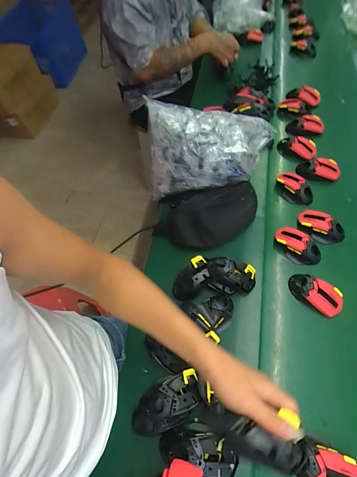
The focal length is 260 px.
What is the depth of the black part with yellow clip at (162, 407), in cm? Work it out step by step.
Opposite edges: (131, 423), (198, 386)
Actual size ≈ 14.6 cm
Size in pixels = √((198 − 131)² + (423 − 386)²) = 77 px
Depth = focal length × actual size ÷ size in pixels = 260 × 14.6 ÷ 77 = 49.3 cm
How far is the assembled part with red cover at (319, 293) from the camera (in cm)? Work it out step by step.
Opposite edges: (289, 277), (342, 308)
Actual size ≈ 13.9 cm
Size in pixels = √((342 − 289)² + (308 − 277)²) = 61 px
Depth = focal length × actual size ÷ size in pixels = 260 × 13.9 ÷ 61 = 59.2 cm
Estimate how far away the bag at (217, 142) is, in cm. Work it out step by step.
Opposite edges: (148, 132), (275, 132)
Actual size ≈ 34.9 cm
Size in pixels = 275 − 148 = 127 px
Depth = focal length × actual size ÷ size in pixels = 260 × 34.9 ÷ 127 = 71.4 cm
